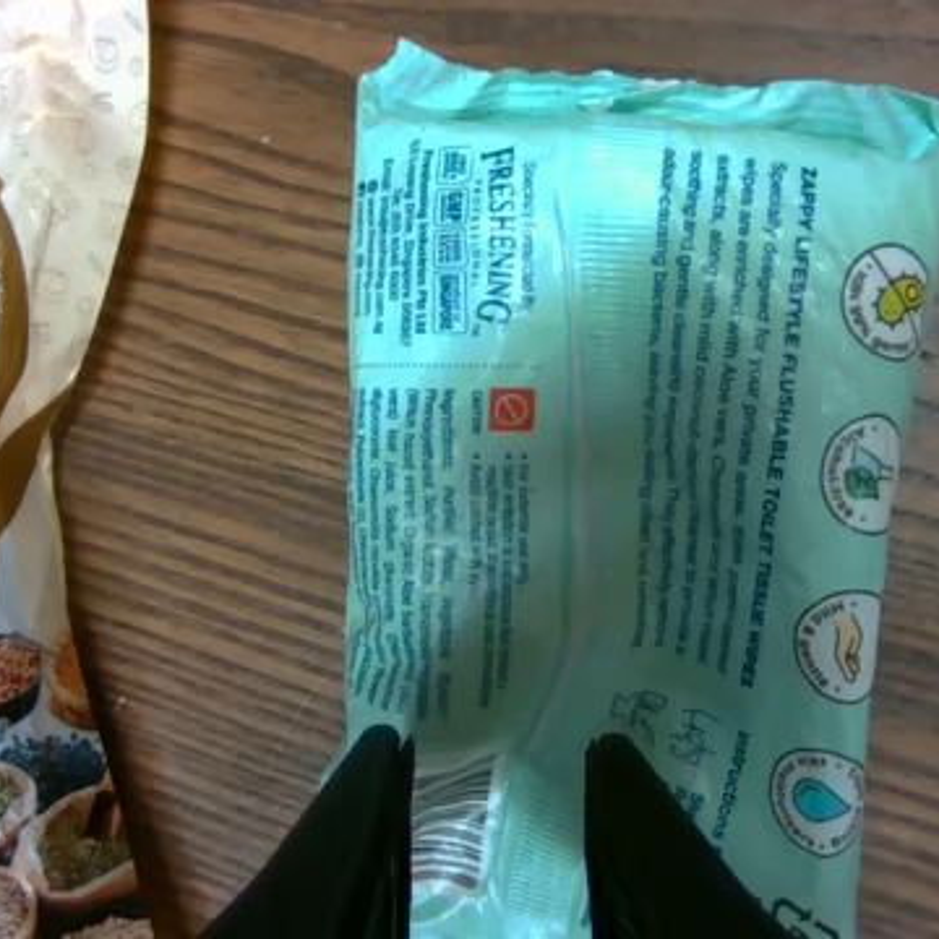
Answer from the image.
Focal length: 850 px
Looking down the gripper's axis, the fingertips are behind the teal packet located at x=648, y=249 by 2.3 cm.
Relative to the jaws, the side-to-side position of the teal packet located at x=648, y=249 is 1.4 cm right.
